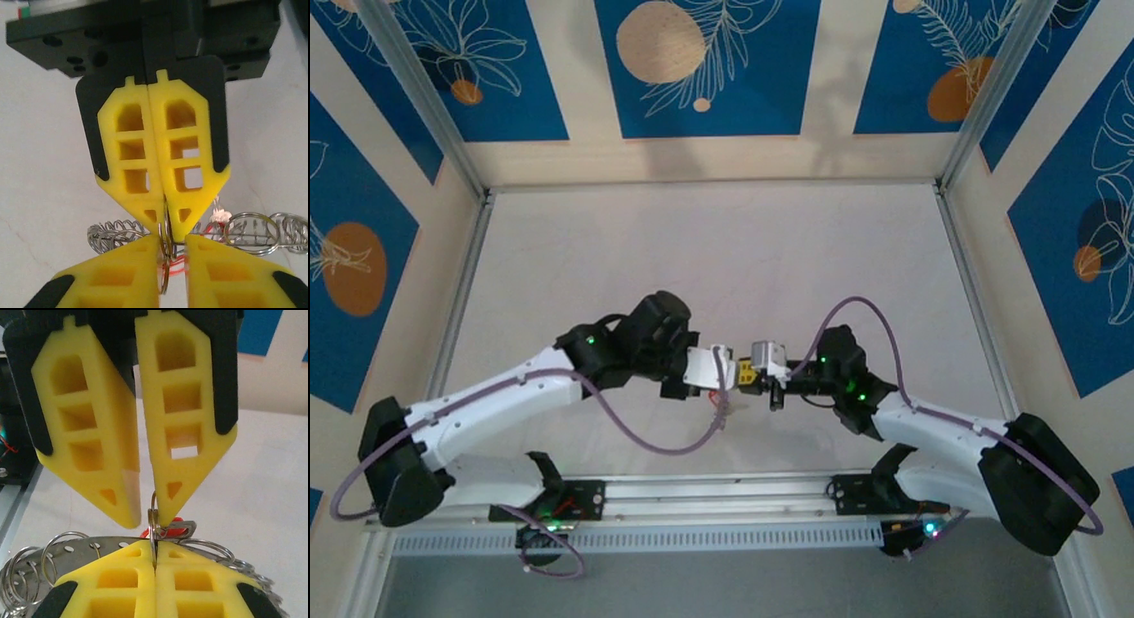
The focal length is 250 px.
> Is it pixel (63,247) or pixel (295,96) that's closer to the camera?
pixel (295,96)
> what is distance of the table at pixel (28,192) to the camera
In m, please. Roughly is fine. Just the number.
0.36
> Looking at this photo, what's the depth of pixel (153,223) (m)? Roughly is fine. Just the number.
0.10
